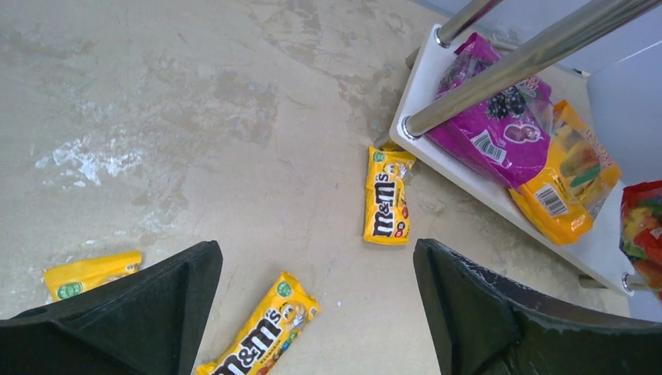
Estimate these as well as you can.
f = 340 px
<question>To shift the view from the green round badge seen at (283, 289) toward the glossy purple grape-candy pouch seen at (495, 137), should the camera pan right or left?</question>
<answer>Right.</answer>
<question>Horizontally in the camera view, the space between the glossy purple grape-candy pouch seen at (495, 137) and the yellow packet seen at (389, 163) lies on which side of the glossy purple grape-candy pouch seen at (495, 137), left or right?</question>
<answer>Left.</answer>
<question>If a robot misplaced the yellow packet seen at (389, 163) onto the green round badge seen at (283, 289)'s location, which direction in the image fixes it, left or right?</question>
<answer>Right.</answer>
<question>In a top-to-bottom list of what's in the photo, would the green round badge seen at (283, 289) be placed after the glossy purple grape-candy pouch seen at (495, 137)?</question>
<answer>Yes.</answer>
